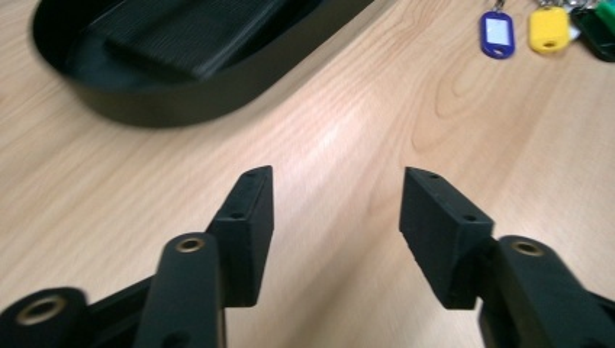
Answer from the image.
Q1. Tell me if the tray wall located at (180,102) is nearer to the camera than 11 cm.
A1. No.

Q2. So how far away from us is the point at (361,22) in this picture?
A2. Around 22.8 cm.

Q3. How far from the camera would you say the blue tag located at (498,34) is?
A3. Around 21.5 cm.

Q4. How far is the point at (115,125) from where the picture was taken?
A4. Around 18.1 cm.

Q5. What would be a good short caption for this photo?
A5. Robot gripper over a wooden table with a black tray and key tags.

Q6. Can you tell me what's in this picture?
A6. A black gripper's two fingers reach over a light wood-grain surface, with a dark tray at the upper left and some colourful key tags at the upper right.

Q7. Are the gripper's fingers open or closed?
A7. Open

